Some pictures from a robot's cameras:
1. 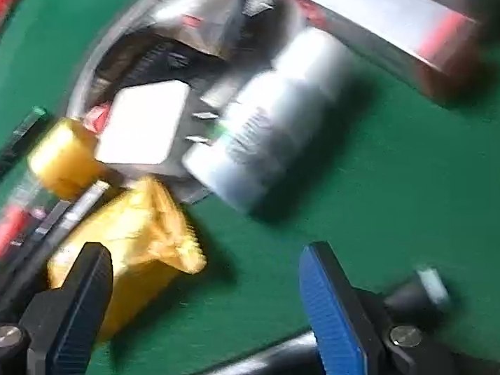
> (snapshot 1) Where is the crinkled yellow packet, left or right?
left
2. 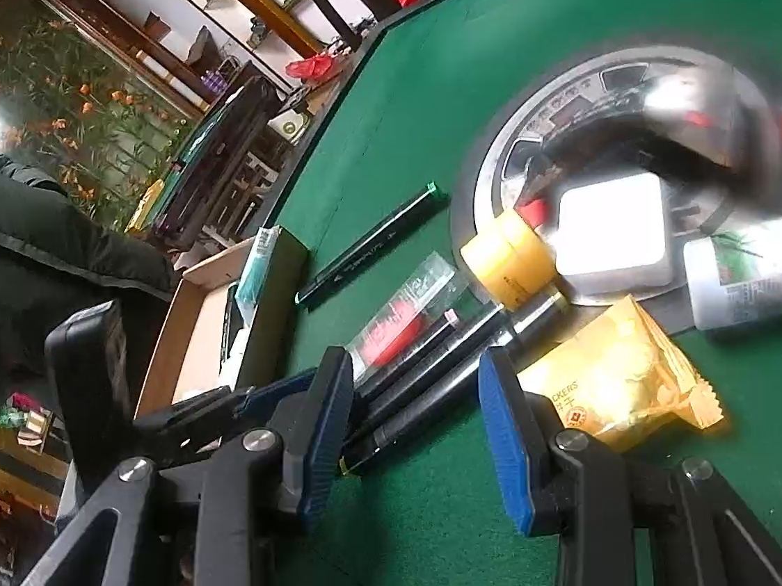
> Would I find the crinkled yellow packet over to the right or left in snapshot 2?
right
